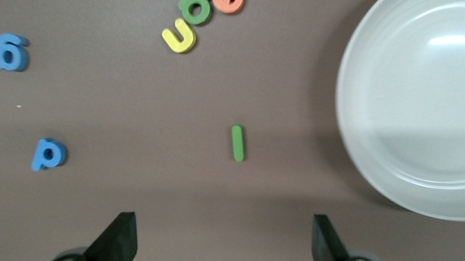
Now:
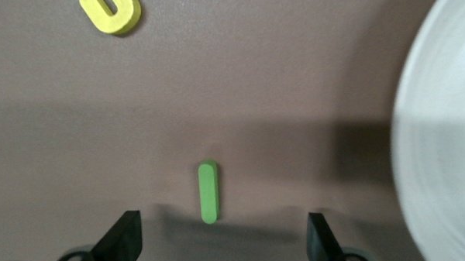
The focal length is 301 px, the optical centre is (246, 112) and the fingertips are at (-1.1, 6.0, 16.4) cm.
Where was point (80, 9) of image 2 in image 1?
[162, 39]
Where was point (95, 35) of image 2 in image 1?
[170, 53]
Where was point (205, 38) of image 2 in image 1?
[233, 53]
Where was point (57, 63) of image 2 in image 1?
[147, 71]
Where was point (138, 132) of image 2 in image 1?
[195, 108]
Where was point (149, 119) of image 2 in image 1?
[201, 101]
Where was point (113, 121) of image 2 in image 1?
[181, 102]
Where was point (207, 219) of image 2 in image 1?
[238, 159]
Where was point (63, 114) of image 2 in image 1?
[151, 100]
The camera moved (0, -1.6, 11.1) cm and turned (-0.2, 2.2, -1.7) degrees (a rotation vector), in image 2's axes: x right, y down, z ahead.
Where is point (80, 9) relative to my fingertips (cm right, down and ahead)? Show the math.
Same point in image 1: (162, 39)
Lens distortion: small
Without the rotation = (162, 39) rotated by (0.2, -2.2, 1.7) degrees = (152, 34)
Shift in x = 152 - 80 = 72 px
Pixels from centre = 152 - 246 = -94 px
Depth = (focal length * move right - pixels from centre * move ahead) / shift = (301 * 0 - (-94) * 11.1) / 72 = (0 - (-1043.4)) / 72 = 1043.4 / 72 = 14.5 cm
Right of the camera ~ -8.2 cm
Down from the camera ~ -5.0 cm
Offset = (right, down, depth) - fingertips = (-8.2, -5.0, 14.5) - (-1.1, 6.0, 16.4) = (-7.1, -11.0, -1.9) cm
Is that point where the fingertips would close? no
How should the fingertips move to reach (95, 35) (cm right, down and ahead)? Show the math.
Same point in image 1: (170, 53)
Lens distortion: small
Without the rotation = (170, 53) rotated by (0.2, -2.2, 1.7) degrees = (159, 49)
Shift in x = 159 - 95 = 64 px
Pixels from centre = 159 - 246 = -87 px
Depth = (focal length * move right - pixels from centre * move ahead) / shift = (301 * 0 - (-87) * 11.1) / 64 = (0 - (-965.7)) / 64 = 965.7 / 64 = 15.1 cm
Right of the camera = (x - centre x) * depth / focal length = (95 - 246) * 15.1 / 301 = -7.6 cm
Down from the camera = (y - centre y) * depth / focal length = (35 - 112) * 15.1 / 301 = -3.9 cm
Offset = (right, down, depth) - fingertips = (-7.6, -3.9, 15.1) - (-1.1, 6.0, 16.4) = (-6.5, -9.9, -1.3) cm
Is that point where the fingertips would close? no
